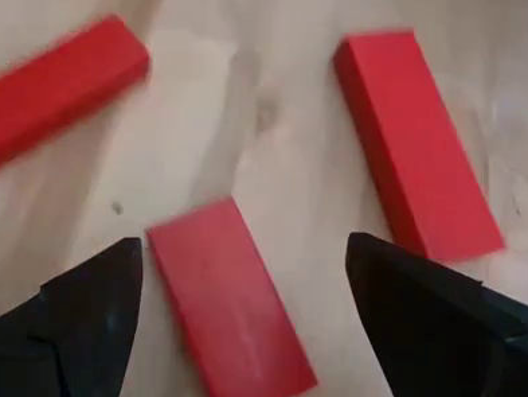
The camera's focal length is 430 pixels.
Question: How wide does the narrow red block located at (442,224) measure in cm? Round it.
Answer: Something like 3 cm.

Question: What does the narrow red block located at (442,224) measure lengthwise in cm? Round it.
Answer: It's 9 cm long.

